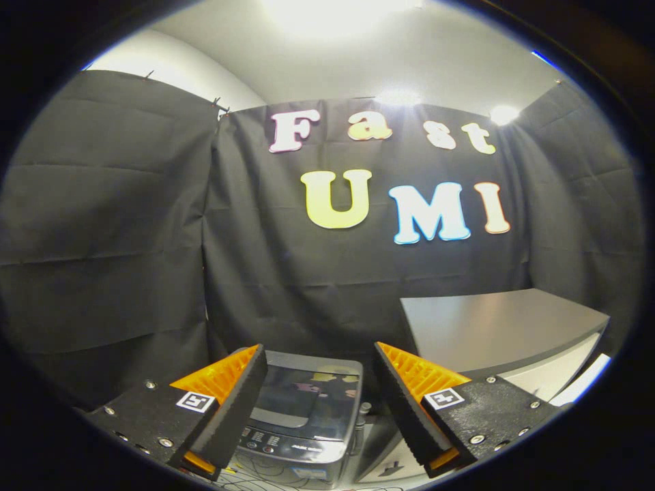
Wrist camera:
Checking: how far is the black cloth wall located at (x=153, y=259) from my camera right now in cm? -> That's 66.8 cm.
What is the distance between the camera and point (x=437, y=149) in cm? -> Maybe 96.5 cm.
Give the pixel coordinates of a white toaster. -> I can't see the white toaster here.
